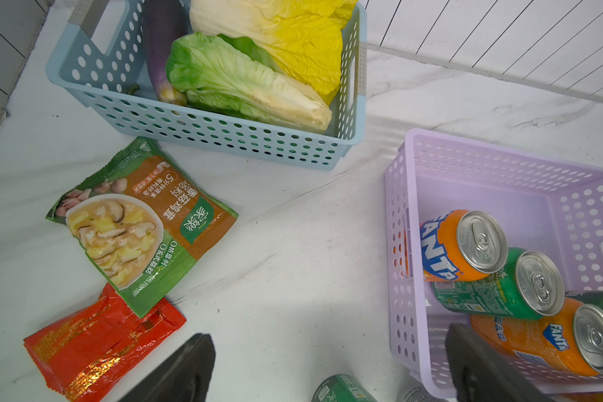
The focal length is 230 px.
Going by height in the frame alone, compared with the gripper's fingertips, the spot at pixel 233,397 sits lower.
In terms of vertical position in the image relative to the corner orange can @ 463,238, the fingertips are further down.
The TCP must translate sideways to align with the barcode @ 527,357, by 8.5 inches to the right.
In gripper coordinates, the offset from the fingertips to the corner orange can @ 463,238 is 5.2 inches to the right, 1.1 inches down and 4.5 inches forward.
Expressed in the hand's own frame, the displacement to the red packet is 7.8 inches to the left, 4.1 inches down and 2.6 inches forward.
